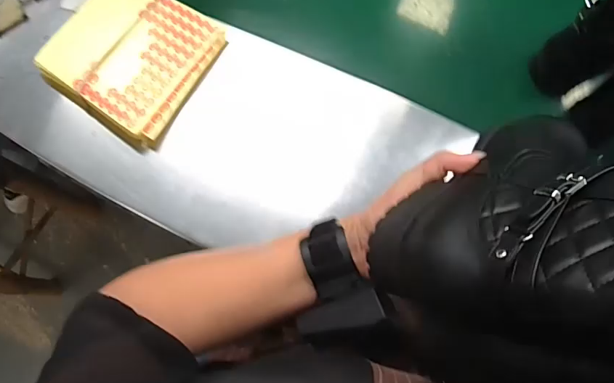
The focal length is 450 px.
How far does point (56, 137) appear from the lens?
1.417ft

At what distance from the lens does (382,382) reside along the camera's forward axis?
0.843 feet

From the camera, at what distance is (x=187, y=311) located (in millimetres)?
320

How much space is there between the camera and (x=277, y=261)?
1.109ft

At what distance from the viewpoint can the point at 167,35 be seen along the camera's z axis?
0.46m

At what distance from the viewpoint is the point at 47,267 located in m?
1.10

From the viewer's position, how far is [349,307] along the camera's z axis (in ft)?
1.01

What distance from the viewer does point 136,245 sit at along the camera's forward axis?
45.15 inches

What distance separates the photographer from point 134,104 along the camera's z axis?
0.43m
